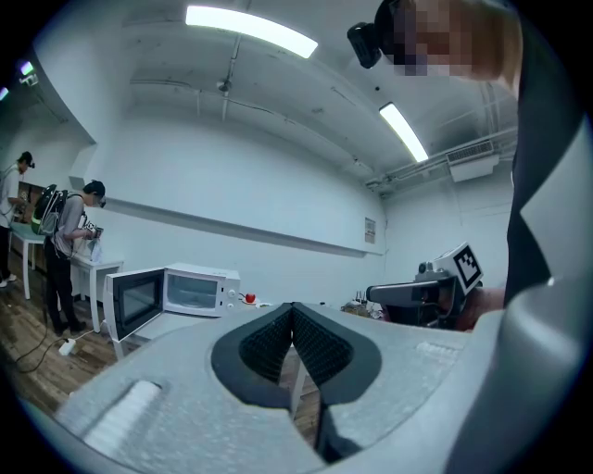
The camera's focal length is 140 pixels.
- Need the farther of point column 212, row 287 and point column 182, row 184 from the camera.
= point column 182, row 184
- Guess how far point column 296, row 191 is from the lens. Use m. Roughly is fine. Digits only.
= 2.1
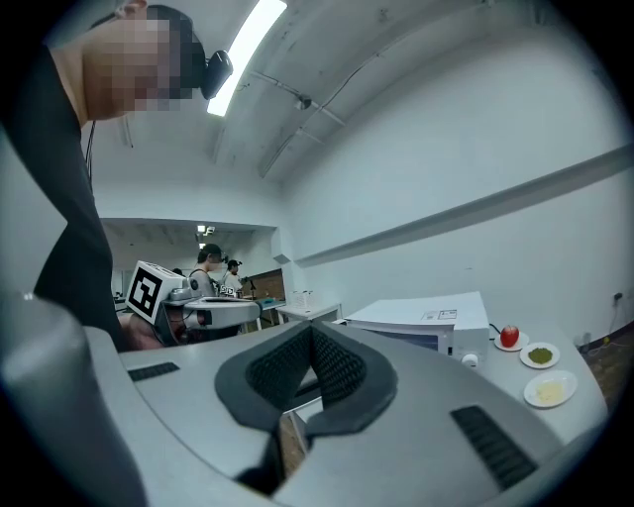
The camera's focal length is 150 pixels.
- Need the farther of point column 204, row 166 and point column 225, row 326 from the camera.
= point column 204, row 166
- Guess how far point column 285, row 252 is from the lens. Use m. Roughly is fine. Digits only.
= 2.7
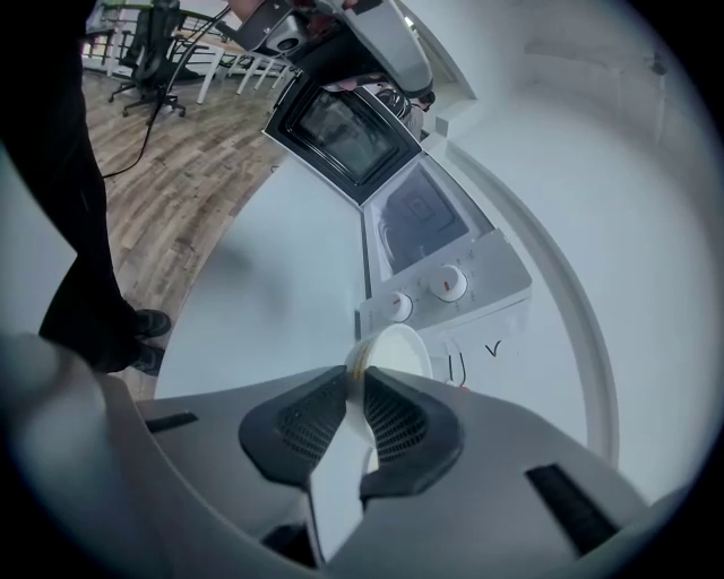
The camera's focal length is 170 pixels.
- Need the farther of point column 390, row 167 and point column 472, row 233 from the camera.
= point column 390, row 167
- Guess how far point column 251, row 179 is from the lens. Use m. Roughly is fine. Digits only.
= 1.2
